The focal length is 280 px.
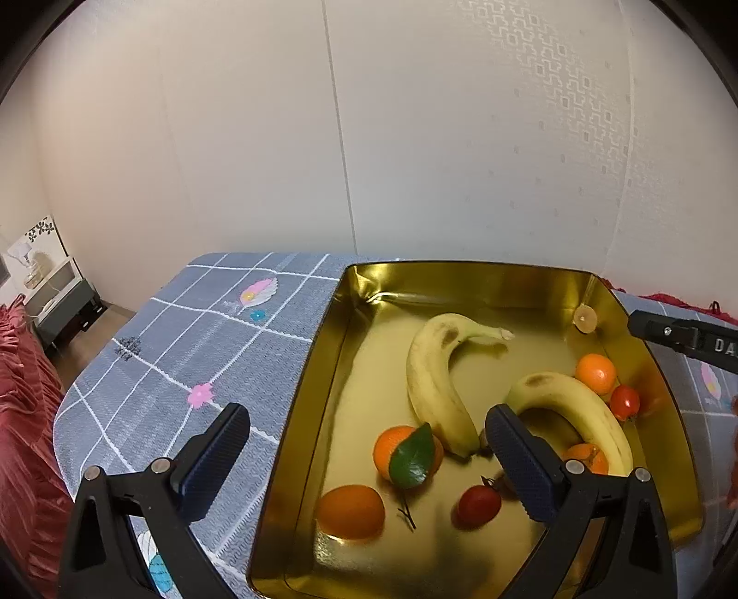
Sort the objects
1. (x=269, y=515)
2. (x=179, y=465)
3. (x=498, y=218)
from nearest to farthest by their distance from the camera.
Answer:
(x=179, y=465) → (x=269, y=515) → (x=498, y=218)

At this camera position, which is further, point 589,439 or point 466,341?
point 466,341

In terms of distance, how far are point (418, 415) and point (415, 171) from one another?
298 millimetres

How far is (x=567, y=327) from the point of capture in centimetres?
24.3

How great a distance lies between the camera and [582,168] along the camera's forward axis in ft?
0.77

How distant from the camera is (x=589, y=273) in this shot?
0.23 metres

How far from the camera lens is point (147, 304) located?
375 mm

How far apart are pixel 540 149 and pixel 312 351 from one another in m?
0.34

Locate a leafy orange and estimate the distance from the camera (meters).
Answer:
(406,453), 0.135 meters

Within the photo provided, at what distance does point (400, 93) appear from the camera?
10.31 inches

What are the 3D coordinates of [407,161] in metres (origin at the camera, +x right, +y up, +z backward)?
(0.053, 0.206, -0.323)

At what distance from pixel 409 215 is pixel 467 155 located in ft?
0.39

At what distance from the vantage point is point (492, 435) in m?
0.10

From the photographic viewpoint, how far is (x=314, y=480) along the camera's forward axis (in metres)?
0.17

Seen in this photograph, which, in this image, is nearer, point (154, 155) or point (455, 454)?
point (455, 454)

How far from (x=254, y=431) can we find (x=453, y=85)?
0.41 m

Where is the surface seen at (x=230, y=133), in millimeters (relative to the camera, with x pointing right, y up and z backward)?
(-226, 312, -356)

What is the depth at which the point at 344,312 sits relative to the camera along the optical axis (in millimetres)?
260
